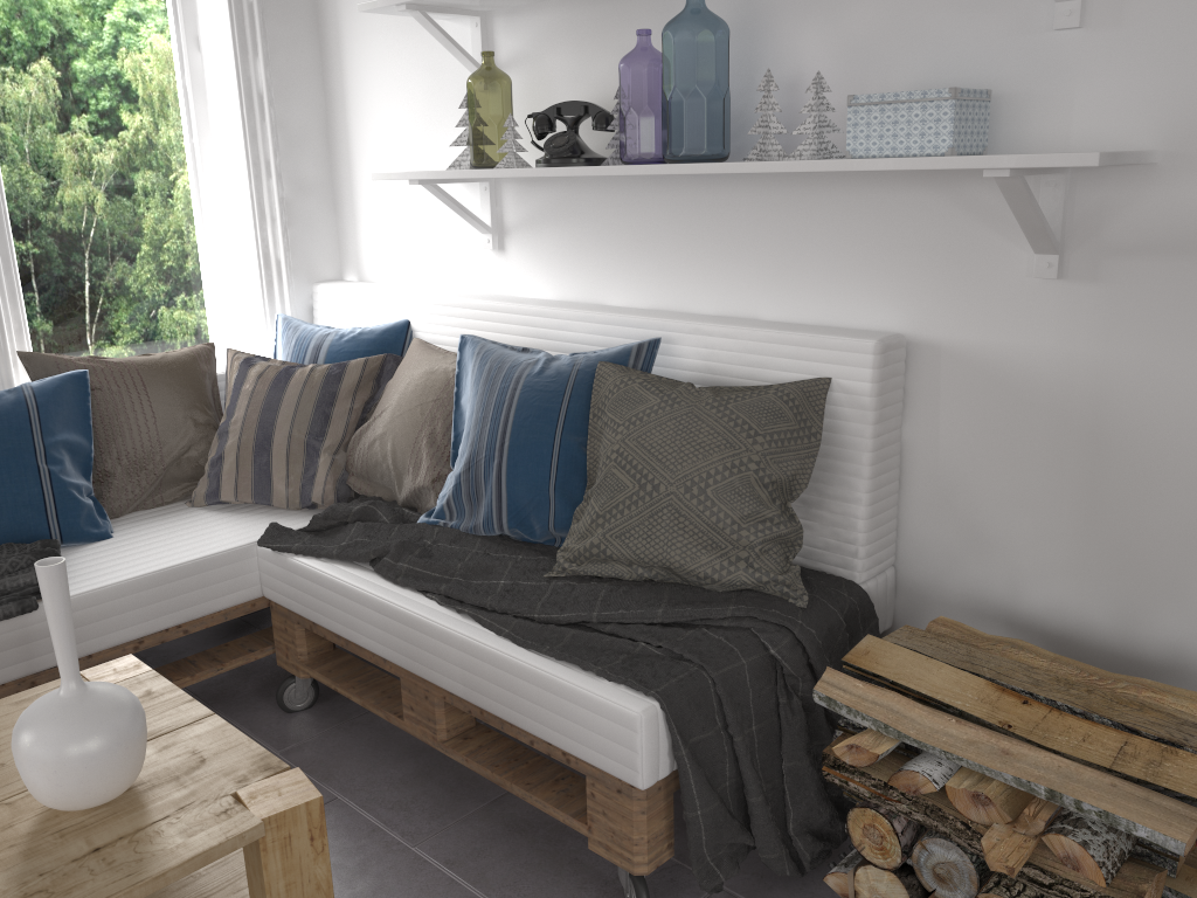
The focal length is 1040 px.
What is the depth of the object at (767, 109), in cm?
205.4
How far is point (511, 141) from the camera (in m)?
2.387
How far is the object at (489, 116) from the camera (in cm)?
250.4
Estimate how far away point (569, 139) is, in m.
2.307
